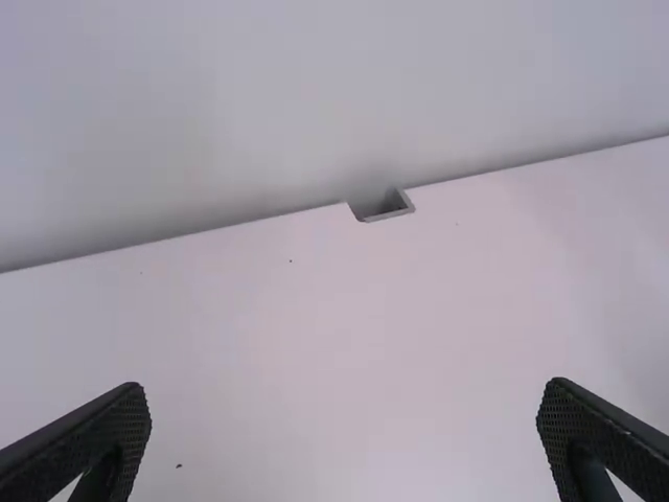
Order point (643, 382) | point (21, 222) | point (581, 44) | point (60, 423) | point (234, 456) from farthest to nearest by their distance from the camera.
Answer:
point (581, 44)
point (643, 382)
point (21, 222)
point (234, 456)
point (60, 423)

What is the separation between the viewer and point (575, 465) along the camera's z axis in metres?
0.08

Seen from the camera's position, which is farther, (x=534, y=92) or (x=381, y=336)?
(x=534, y=92)

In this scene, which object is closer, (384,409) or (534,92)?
(384,409)

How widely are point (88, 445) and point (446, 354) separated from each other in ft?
0.96

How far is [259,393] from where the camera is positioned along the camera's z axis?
0.952 ft

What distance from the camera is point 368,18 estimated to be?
29.9 cm

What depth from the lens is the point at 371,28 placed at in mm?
307

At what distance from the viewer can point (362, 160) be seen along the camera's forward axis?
0.41 meters

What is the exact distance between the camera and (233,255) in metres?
0.36

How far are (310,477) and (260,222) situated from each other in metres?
0.22

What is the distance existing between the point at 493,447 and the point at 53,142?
378 millimetres

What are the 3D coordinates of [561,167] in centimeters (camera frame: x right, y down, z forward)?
(27.5, -11.0, 51.0)

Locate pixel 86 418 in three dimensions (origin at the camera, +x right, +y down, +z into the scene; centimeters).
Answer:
(-4.7, 3.0, 7.3)

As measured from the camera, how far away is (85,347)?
0.951 ft

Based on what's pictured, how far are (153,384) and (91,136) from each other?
0.591 ft

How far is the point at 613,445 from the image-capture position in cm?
7.0

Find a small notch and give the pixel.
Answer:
[386,205]
